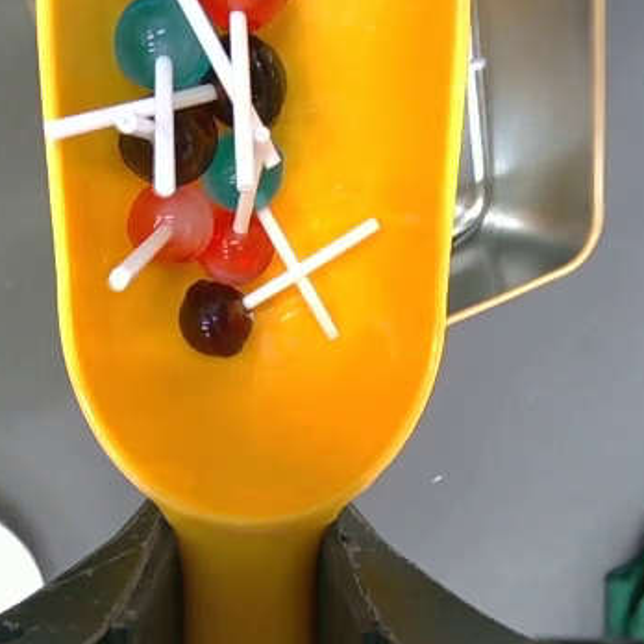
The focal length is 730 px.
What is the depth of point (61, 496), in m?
0.208
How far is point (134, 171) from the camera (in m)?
0.115
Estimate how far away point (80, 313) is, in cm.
10.9
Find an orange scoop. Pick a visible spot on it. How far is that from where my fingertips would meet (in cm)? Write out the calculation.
Where the fingertips would meet: at (253, 501), depth: about 14.9 cm
Orange scoop: at (254, 443), depth: about 11.9 cm
Ahead = object depth - fingertip depth = 11.9 - 14.9 = -3.0 cm
Right of the fingertips: about 0.1 cm
Down from the fingertips: about -1.3 cm
Straight-line distance = sqrt(ahead^2 + right^2 + down^2) = sqrt((-3.0)^2 + 0.1^2 + (-1.3)^2) = 3.3 cm
